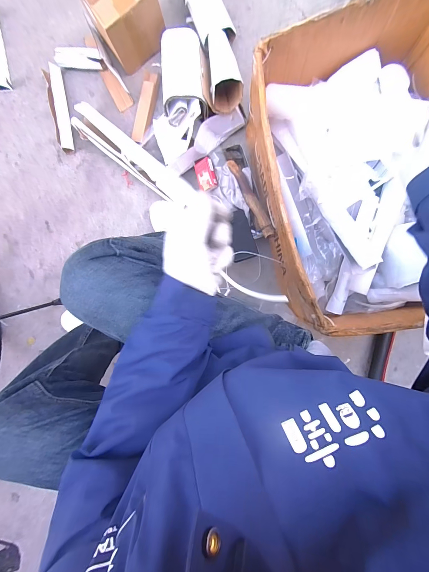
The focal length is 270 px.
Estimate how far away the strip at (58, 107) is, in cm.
86.9
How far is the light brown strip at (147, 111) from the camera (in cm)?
85.6
